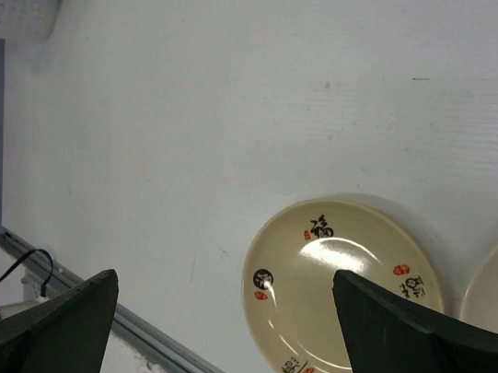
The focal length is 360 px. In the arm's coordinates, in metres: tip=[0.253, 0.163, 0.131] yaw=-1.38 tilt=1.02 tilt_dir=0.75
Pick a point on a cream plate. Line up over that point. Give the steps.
Cream plate: at (318, 237)
Where the gripper would land: (354, 250)
Gap right in the picture ≈ -0.027 m
Gap up in the picture ≈ 0.008 m
Picture right, in the arm's axes = (cos(yaw), sin(yaw)) = (cos(-1.38), sin(-1.38)) = (0.190, -0.982)
Picture up, in the arm's axes = (-sin(yaw), cos(yaw)) = (0.982, 0.190)
Move = gap right × picture right + gap up × picture up = -0.027 × (0.190, -0.982) + 0.008 × (0.982, 0.190) = (0.003, 0.028) m
New position = tip + move = (0.253, 0.163) + (0.003, 0.028) = (0.256, 0.191) m
Distance to move = √(0.003² + 0.028²) = 0.028 m
Lined up already (within 0.02 m)? 0.028 ≥ 0.02, so no
